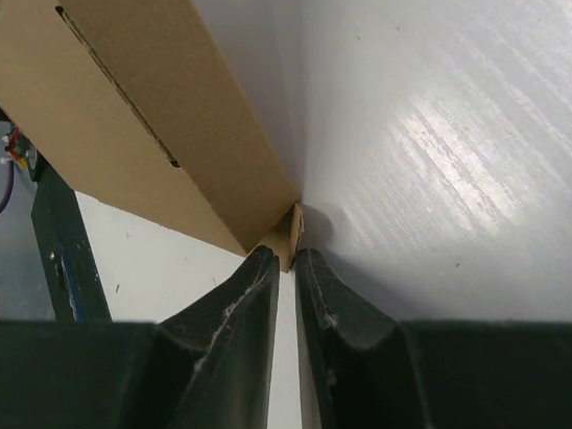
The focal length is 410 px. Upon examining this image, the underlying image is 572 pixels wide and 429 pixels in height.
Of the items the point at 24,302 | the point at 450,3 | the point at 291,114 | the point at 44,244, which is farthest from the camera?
the point at 24,302

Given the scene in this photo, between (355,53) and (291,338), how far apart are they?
11.3 centimetres

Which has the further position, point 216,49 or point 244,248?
point 244,248

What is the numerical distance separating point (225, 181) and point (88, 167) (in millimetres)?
112

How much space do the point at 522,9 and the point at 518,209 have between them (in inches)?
1.95

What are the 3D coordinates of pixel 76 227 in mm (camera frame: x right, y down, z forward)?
(-184, 11, 361)

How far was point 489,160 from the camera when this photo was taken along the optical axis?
0.351 ft

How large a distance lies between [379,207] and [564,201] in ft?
0.17

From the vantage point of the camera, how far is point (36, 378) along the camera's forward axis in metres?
0.03

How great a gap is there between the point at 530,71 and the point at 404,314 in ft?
0.25

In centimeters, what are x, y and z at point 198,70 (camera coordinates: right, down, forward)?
(-2.5, -4.2, 11.8)

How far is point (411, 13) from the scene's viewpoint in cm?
11.9

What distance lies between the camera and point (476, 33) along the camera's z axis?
0.11 m

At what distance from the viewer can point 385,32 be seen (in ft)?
0.41

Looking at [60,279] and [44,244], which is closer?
[60,279]

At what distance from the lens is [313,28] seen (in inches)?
5.80

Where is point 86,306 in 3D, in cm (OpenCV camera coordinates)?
(-17.2, 7.9, 35.6)

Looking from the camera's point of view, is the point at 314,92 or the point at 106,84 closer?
the point at 106,84

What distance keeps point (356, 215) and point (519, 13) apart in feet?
0.24

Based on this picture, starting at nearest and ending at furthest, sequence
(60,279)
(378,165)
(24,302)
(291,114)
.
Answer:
(378,165) → (291,114) → (60,279) → (24,302)

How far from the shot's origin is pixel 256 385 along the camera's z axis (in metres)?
0.08

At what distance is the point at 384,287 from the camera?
13.4cm

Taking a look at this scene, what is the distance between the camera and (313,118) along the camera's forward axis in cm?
15.1
